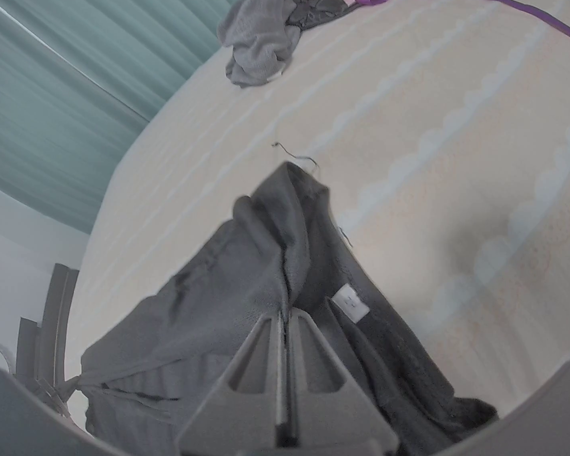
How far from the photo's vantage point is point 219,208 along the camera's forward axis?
0.221 m

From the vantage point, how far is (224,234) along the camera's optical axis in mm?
180

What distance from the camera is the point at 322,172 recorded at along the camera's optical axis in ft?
0.534

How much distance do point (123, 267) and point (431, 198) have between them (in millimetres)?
464

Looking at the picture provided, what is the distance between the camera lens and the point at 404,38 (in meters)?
0.161

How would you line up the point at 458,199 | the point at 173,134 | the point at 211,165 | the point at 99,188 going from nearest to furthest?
the point at 458,199, the point at 211,165, the point at 173,134, the point at 99,188

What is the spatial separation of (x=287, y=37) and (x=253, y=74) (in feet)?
0.417

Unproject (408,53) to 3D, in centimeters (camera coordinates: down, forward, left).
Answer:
(-17.9, 15.2, -13.3)

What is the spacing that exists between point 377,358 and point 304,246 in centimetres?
7.3

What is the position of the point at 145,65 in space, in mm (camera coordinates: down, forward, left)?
(-1038, 937, 919)

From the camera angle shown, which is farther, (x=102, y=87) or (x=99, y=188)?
(x=99, y=188)

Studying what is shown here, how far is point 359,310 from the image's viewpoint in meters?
0.112

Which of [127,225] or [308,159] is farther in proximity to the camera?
[127,225]

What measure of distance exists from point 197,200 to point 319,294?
0.206 metres

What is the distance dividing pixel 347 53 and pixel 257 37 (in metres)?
0.142

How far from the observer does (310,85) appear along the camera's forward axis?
218 mm

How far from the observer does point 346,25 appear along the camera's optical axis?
0.239m

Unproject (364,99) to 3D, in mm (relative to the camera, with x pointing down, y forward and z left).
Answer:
(-119, 166, -76)

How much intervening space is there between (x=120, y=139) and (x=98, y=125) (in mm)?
212

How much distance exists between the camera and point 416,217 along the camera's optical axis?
113 mm

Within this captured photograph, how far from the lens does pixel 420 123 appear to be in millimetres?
128

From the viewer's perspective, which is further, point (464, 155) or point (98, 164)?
point (98, 164)

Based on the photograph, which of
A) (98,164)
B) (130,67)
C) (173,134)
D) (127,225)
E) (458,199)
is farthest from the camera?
(98,164)
